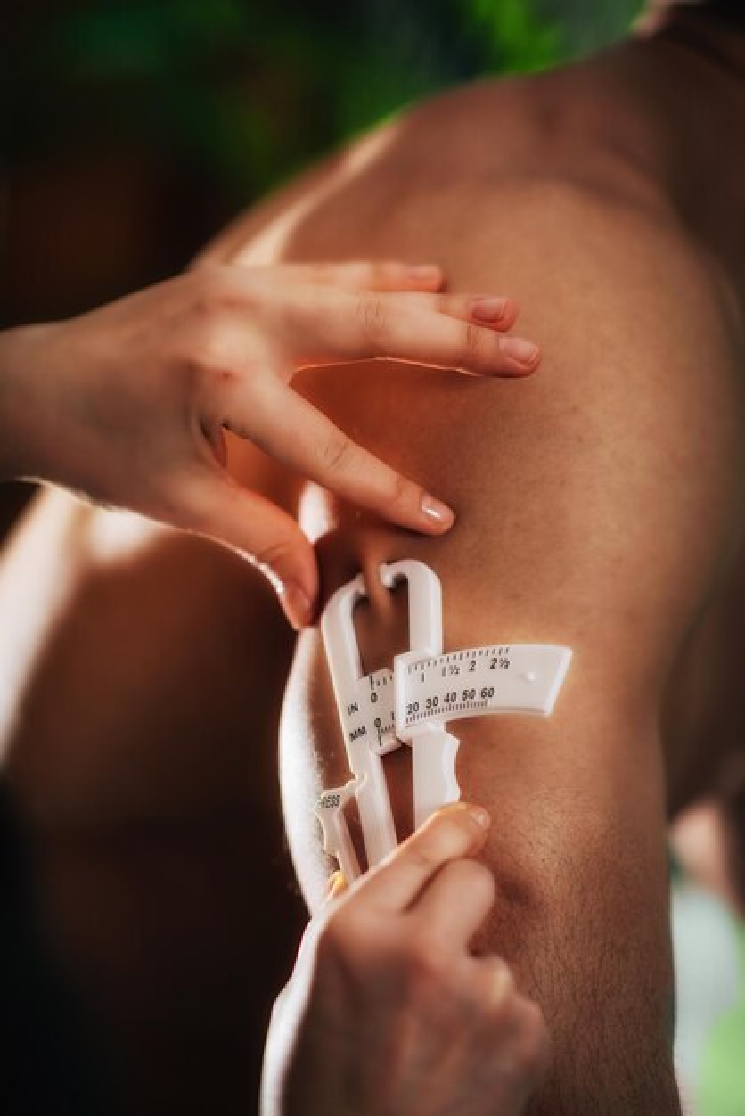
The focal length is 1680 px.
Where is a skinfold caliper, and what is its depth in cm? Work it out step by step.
Pixel: (417, 708)
Opposite edges: (328, 851), (439, 580)
Apparent size = √((439 − 328)² + (851 − 580)²) = 293 px
Actual size ≈ 10.3 cm
Depth = focal length × actual size / apparent size = 1680 × 10.3 / 293 = 59.1 cm
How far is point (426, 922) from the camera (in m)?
0.52
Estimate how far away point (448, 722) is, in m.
0.59
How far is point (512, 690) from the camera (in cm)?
58.5
